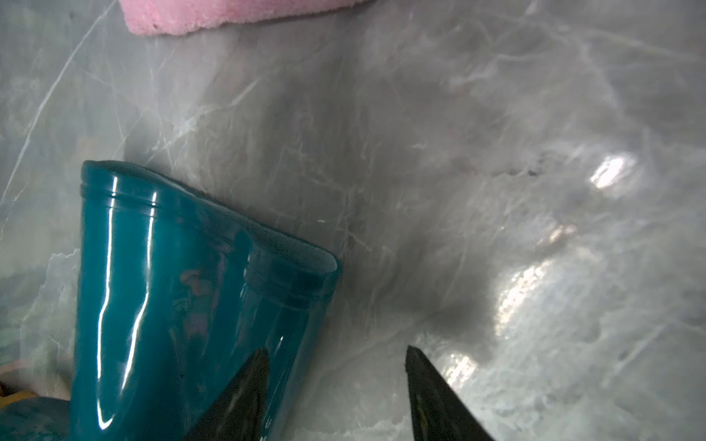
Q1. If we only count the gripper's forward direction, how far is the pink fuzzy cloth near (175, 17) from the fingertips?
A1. 9.7 centimetres.

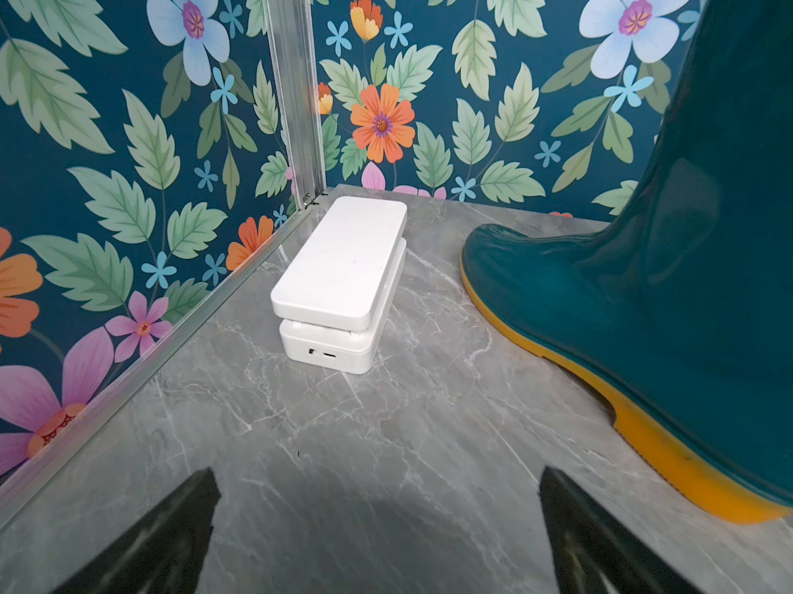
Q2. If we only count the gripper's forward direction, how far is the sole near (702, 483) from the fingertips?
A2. 4.6 centimetres.

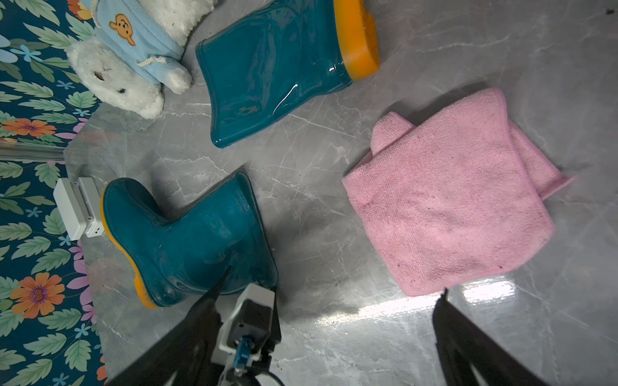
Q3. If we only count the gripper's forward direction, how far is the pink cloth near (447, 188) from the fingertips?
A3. 13.7 centimetres.

